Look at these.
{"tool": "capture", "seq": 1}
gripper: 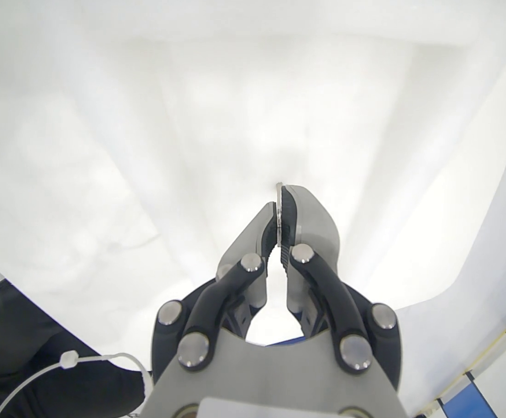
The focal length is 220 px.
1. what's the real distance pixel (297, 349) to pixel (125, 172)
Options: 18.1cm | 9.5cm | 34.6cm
18.1cm
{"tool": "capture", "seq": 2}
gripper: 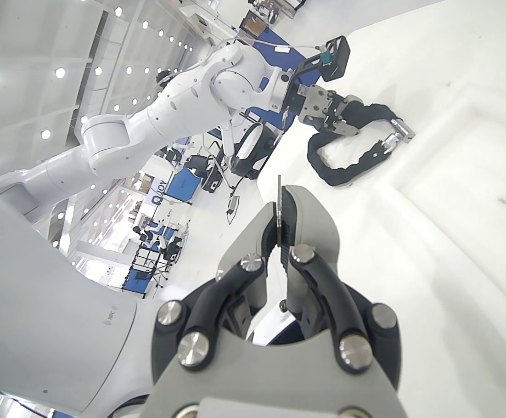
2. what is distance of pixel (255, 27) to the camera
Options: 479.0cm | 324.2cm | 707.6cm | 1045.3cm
479.0cm
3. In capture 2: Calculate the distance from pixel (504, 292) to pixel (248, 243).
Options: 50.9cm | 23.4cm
23.4cm
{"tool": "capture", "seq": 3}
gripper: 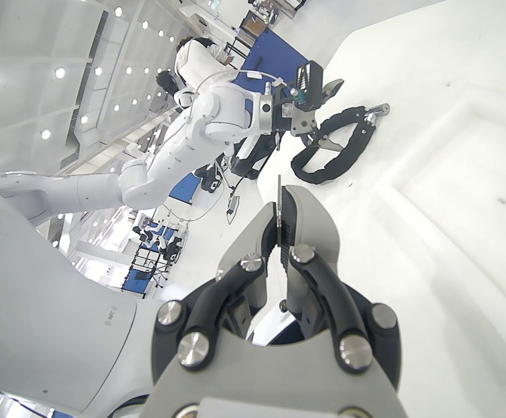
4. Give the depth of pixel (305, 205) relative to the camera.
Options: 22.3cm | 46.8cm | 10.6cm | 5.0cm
10.6cm
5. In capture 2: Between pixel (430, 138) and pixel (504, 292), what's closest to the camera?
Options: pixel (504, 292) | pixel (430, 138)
pixel (504, 292)
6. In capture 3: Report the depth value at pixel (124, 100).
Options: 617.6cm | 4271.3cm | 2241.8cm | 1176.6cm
617.6cm
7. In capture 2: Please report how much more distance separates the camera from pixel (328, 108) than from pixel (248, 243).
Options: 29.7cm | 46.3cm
29.7cm
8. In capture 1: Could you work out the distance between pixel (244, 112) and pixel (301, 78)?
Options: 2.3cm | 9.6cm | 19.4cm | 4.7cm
4.7cm
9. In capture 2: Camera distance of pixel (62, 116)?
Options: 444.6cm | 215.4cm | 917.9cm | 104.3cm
444.6cm
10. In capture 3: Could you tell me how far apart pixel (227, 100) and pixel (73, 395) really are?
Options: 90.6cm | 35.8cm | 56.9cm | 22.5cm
56.9cm
